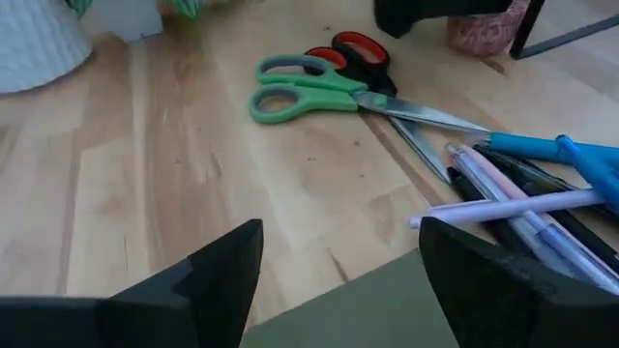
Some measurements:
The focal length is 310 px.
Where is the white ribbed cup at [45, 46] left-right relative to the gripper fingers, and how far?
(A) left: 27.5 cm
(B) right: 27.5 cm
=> A
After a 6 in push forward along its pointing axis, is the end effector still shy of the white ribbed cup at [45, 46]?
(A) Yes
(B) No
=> A
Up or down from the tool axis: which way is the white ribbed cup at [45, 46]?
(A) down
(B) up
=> B
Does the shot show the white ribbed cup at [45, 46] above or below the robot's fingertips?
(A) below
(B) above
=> B
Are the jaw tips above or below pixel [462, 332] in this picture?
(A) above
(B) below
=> A
